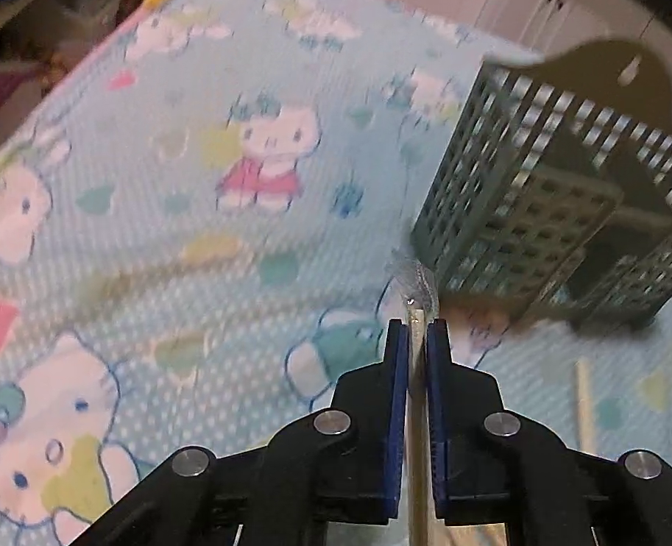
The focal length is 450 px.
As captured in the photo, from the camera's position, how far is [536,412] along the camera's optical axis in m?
0.219

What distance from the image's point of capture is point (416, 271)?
0.263 m

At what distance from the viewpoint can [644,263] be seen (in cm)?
21.8

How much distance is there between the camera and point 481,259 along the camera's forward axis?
0.708 feet

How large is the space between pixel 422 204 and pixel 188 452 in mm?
251

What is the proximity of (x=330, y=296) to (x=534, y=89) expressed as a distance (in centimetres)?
15.6

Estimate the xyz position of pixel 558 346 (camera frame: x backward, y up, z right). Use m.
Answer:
(-0.250, -0.048, 0.133)

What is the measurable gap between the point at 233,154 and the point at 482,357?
0.649 ft

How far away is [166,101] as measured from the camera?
0.993 ft

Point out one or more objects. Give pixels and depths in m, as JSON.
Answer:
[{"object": "green slotted utensil basket", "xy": [570, 206], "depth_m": 0.183}, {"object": "Hello Kitty tablecloth", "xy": [135, 214], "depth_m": 0.239}]

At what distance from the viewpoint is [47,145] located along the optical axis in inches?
9.85

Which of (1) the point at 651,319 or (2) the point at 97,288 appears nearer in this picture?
(2) the point at 97,288

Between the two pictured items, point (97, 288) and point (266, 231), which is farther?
point (266, 231)

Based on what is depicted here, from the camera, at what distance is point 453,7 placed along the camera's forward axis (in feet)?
4.657

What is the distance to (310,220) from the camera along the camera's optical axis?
266 mm

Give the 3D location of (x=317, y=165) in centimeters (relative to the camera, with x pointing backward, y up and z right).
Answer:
(-29.8, 7.2, -1.3)

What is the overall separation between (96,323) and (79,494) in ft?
0.268

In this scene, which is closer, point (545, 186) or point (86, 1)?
point (545, 186)
